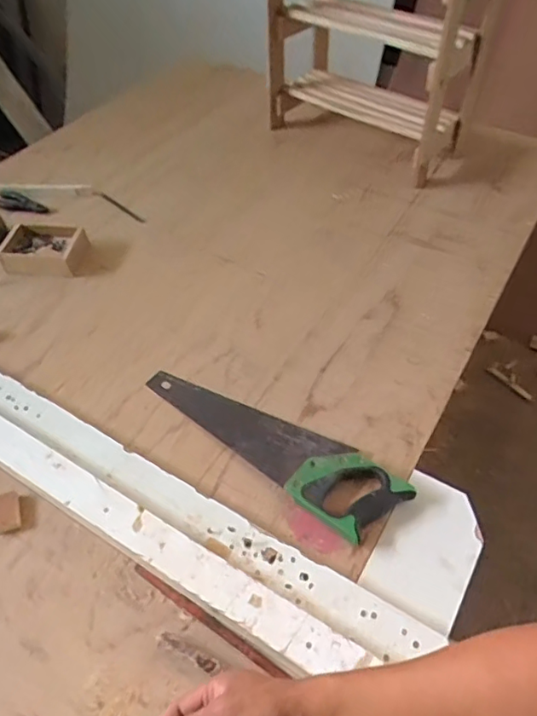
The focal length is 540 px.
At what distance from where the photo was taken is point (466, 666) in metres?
0.418

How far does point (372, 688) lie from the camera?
437 mm

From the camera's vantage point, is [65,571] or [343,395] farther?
[343,395]

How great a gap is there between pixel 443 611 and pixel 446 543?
0.283 ft

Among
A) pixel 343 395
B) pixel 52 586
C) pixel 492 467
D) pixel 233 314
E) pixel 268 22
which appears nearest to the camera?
pixel 52 586

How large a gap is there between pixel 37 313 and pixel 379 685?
2.767 feet

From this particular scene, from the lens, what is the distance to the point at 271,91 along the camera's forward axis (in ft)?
4.801

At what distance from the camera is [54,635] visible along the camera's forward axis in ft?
2.128

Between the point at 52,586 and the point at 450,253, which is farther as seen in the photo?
the point at 450,253

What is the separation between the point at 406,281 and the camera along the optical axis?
40.42 inches

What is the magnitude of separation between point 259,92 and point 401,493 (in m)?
1.199

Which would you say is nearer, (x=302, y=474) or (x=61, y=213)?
(x=302, y=474)

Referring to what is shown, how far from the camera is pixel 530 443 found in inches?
64.58

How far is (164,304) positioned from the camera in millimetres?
1036

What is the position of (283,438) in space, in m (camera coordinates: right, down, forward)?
(0.022, 0.120, 0.815)

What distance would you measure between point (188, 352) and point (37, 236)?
1.471ft

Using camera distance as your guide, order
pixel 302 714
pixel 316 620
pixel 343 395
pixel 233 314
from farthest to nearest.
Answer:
pixel 233 314
pixel 343 395
pixel 316 620
pixel 302 714

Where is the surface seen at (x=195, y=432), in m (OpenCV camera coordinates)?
(-0.112, 0.114, 0.835)

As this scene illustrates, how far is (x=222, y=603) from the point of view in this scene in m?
0.633

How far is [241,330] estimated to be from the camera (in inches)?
38.47

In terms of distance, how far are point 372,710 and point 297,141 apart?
137.3 centimetres

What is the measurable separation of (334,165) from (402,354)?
726 mm

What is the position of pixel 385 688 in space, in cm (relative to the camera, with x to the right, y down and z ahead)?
(9.3, 26.3, 43.4)
